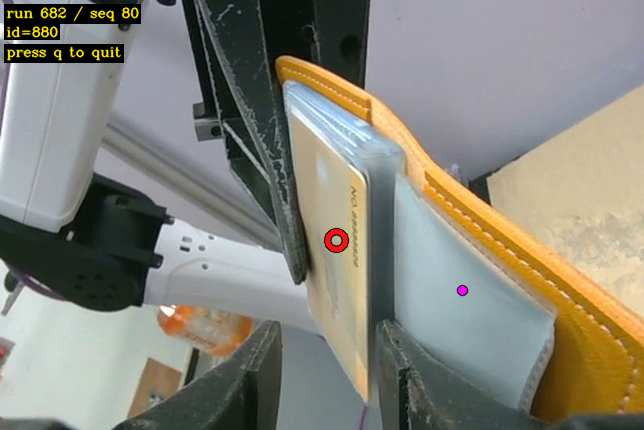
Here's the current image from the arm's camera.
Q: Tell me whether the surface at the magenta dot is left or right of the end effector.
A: Looks like right.
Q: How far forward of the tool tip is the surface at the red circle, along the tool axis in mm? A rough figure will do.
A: Around 18 millimeters to go.
